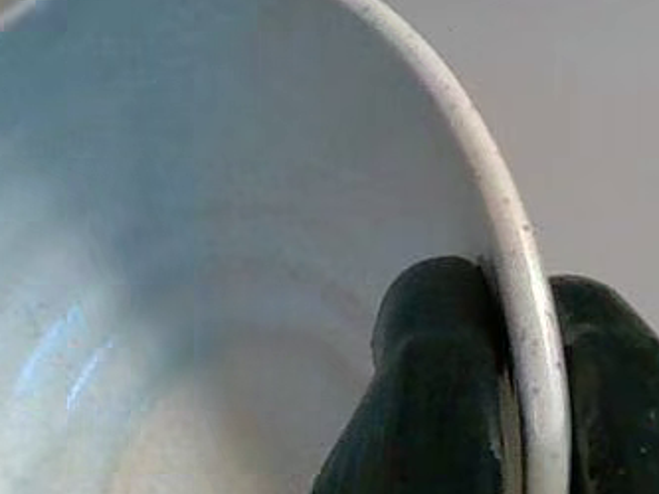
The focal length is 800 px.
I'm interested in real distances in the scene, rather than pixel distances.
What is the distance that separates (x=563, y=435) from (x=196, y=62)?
0.316 feet

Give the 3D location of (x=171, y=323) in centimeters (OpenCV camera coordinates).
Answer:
(-3.0, 1.5, 16.2)

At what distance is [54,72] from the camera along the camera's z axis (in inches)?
5.83

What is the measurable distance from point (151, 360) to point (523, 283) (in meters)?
0.106

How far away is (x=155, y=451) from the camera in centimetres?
15.7

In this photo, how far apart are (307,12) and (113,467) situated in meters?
0.098

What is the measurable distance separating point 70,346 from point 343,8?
9.7 cm

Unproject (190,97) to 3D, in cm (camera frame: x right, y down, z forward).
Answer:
(-2.4, -2.6, 14.4)

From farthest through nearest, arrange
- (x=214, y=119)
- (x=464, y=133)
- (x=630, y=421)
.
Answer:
(x=214, y=119) > (x=464, y=133) > (x=630, y=421)

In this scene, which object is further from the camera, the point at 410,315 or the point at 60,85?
the point at 60,85

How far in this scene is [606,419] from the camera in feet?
0.207

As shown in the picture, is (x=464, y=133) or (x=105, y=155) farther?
(x=105, y=155)

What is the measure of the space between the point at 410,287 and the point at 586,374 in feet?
0.071

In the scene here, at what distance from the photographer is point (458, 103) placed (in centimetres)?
8.4

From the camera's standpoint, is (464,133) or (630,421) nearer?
(630,421)

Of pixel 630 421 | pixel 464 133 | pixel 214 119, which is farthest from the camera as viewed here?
pixel 214 119

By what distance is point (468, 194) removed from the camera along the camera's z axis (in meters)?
0.084

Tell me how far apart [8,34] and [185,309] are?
0.057 meters

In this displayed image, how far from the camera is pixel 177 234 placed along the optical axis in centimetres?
15.9

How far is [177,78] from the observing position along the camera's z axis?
14.3 cm

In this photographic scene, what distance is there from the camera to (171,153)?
0.152 metres

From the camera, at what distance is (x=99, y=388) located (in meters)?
0.165

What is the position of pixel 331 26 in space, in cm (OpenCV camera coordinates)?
(0.1, -3.0, 10.8)
